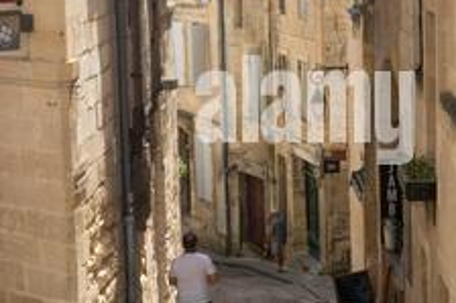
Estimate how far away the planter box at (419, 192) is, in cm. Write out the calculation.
Edges: (404, 190), (436, 190)
Actual size ≈ 30.2 cm
Size in pixels = 436 − 404 = 32 px
Focal length ≈ 1450 px
Distance = focal length × actual size / size in pixels = 1450 × 30.2 / 32 = 1368.4 cm
